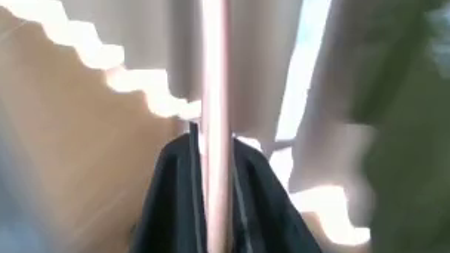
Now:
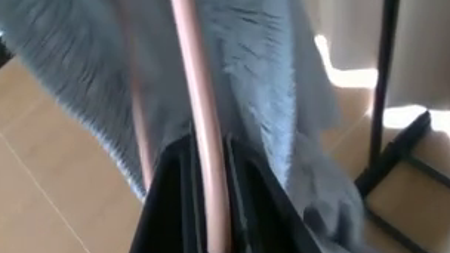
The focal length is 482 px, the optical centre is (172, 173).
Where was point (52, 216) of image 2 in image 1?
out of view
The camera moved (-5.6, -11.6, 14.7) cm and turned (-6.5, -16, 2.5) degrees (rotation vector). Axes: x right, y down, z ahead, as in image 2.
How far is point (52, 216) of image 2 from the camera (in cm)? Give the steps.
Match in image 1: out of view, so can't triangulate
Estimated depth ≈ 131.0 cm
